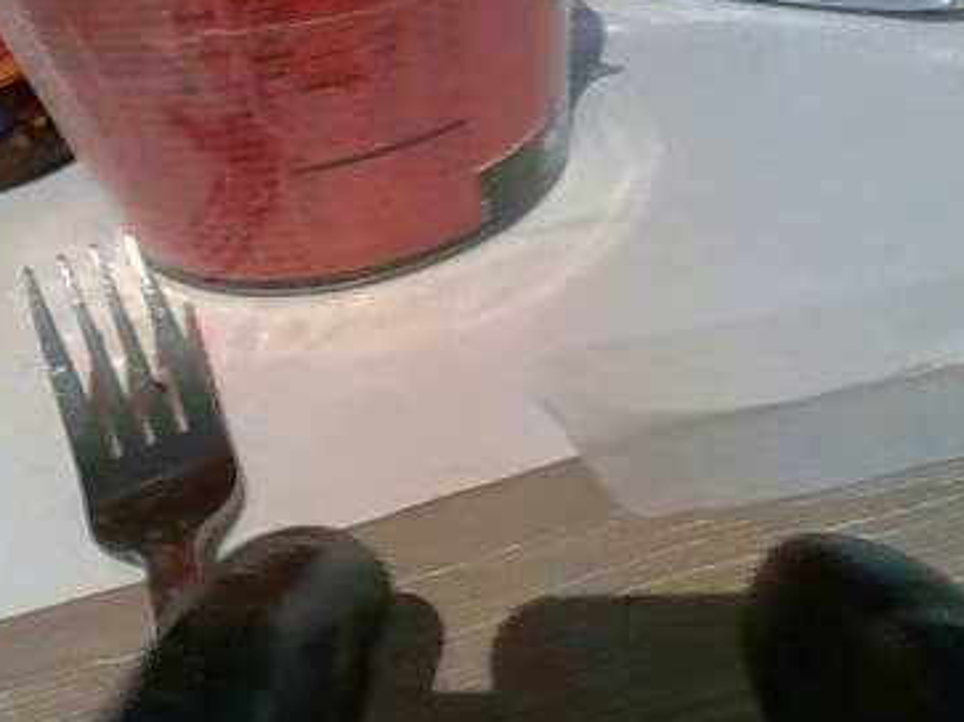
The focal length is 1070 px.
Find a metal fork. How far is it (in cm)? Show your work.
Location: (152, 449)
Edges: (73, 446), (219, 406)
Apparent span = sqrt((219 - 73)^2 + (446 - 406)^2) = 151 px
Real span: about 2.6 cm
Distance = focal length * real span / apparent span = 1070 * 2.6 / 151 = 18.4 cm
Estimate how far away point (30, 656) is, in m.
0.153
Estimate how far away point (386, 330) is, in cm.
19.8
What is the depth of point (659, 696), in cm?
13.1
